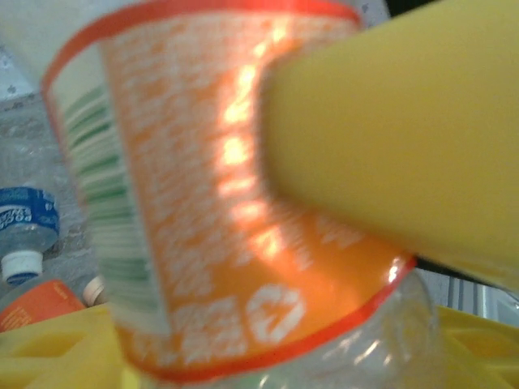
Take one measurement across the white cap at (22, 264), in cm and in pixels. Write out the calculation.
Real size ≈ 2.9 cm
Edge pixels: (22, 250), (22, 282)
Apparent size = 282 − 250 = 32 px
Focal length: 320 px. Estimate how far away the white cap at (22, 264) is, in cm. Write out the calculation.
Distance from the camera = focal length × real size / apparent size = 320 × 2.9 / 32 = 29.0 cm
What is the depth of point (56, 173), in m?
0.413
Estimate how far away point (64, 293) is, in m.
0.275
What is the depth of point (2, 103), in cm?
45.2
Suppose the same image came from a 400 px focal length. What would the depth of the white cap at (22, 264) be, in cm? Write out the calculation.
Distance from the camera = focal length × real size / apparent size = 400 × 2.9 / 32 = 36.2 cm
